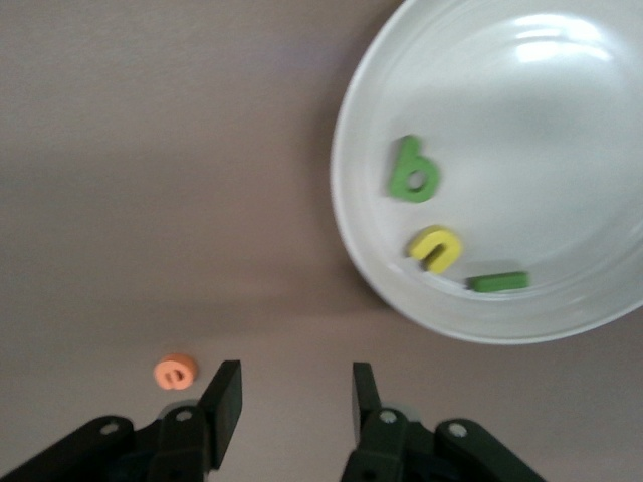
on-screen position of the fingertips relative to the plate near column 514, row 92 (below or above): below
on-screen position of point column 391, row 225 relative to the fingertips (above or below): above
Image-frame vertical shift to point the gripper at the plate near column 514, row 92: up
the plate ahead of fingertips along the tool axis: 41 mm
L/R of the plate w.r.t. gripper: right
